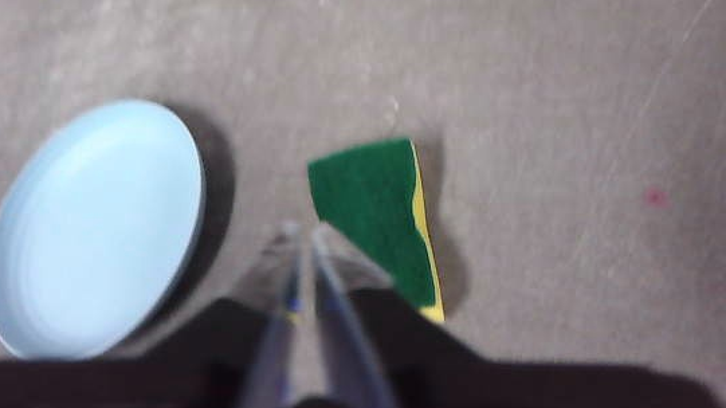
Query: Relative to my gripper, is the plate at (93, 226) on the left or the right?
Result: left
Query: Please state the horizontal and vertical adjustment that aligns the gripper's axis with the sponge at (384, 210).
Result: 1.7in right, then 3.7in down
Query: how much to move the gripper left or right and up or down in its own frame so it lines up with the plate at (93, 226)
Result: 6.5in left, then 6.6in down
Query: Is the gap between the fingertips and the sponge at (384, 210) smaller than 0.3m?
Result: yes
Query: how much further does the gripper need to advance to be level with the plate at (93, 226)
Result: 11.5in
